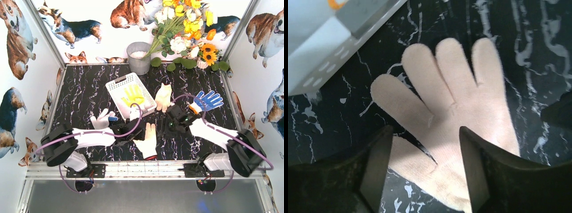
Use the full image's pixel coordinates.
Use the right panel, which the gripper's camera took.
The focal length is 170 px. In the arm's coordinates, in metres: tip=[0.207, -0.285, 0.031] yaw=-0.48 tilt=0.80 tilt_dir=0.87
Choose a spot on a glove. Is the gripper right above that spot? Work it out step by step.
Glove: at (465, 89)
Where the gripper would land: (421, 124)
Gap right in the image ≈ 0.044 m
Gap up in the image ≈ 0.034 m
Image right, in the arm's axes = (cos(yaw), sin(yaw)) = (cos(-0.48), sin(-0.48)) = (0.887, -0.462)
Image up, in the arm's axes = (-sin(yaw), cos(yaw)) = (0.462, 0.887)
Move = gap right × image right + gap up × image up = 0.044 × (0.887, -0.462) + 0.034 × (0.462, 0.887) = (0.055, 0.010) m
Target = tip + move = (0.207, -0.285) + (0.055, 0.010) = (0.262, -0.275) m
Length of the move = √(0.055² + 0.010²) = 0.056 m
Lined up (within 0.02 m)? 0.056 ≥ 0.02, so no
